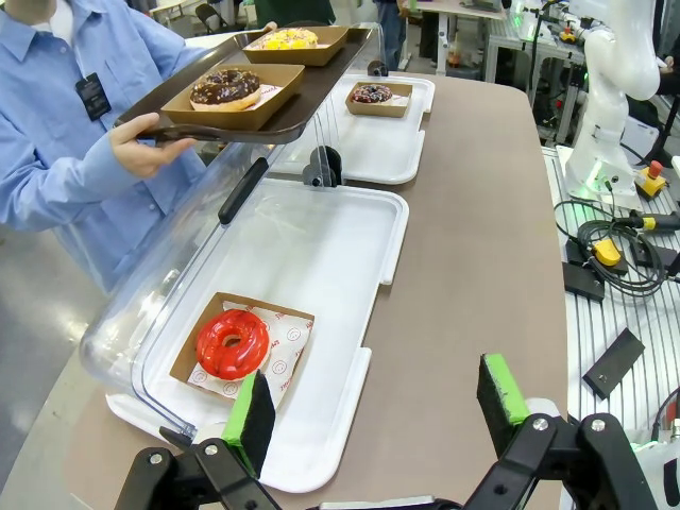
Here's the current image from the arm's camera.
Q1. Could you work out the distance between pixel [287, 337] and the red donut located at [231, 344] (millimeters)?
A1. 71

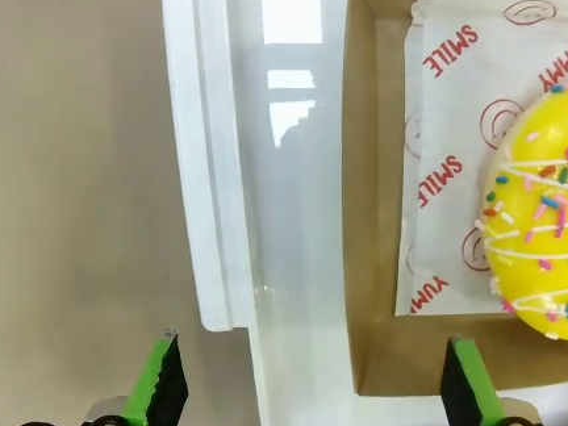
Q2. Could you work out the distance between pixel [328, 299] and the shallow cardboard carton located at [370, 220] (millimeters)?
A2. 38

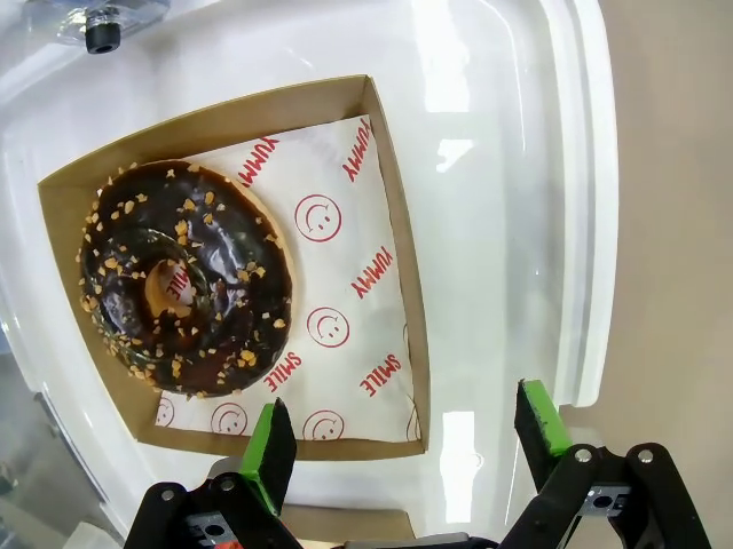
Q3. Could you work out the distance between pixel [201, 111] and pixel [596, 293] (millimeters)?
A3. 144

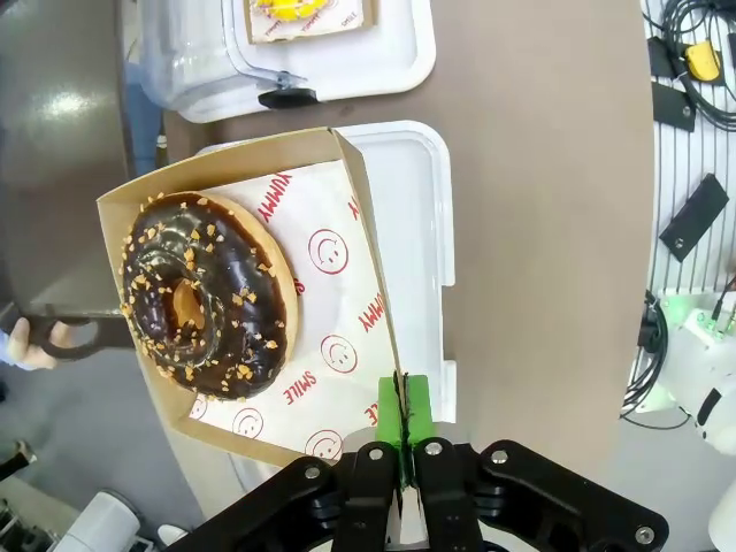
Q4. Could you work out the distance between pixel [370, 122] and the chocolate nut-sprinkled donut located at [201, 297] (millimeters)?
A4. 338

